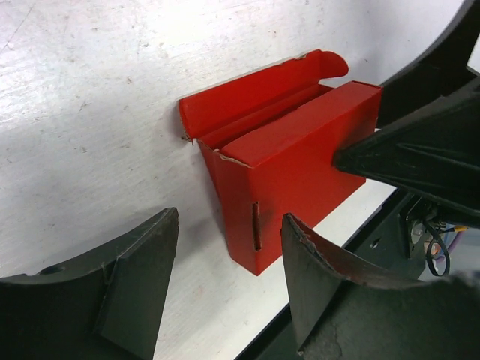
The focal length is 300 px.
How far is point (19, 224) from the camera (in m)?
0.122
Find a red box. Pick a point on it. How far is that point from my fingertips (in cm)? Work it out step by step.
Where the fingertips would meet: pixel (228, 217), depth ≈ 14.9 cm
Red box: pixel (271, 127), depth ≈ 16.9 cm
Forward = object depth − fingertip depth = 16.9 − 14.9 = 2.0 cm
Right of the fingertips ≈ 2.4 cm
Down from the fingertips ≈ -4.9 cm
Straight-line distance = √(forward² + right² + down²) = √(2.0² + 2.4² + (-4.9)²) = 5.8 cm
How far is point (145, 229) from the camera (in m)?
0.112
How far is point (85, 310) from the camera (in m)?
0.063
